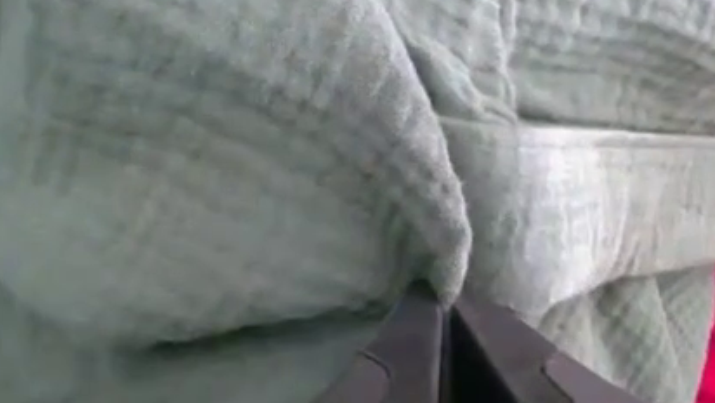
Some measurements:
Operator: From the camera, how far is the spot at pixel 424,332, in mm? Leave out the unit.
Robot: 79
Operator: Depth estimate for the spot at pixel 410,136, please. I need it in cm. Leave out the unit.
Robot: 10.2
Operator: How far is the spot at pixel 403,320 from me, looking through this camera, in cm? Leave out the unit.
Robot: 8.4
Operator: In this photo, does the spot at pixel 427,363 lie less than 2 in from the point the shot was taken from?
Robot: no
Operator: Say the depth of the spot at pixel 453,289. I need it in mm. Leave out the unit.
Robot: 99
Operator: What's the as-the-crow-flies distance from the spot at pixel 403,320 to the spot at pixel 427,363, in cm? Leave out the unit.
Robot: 1.4
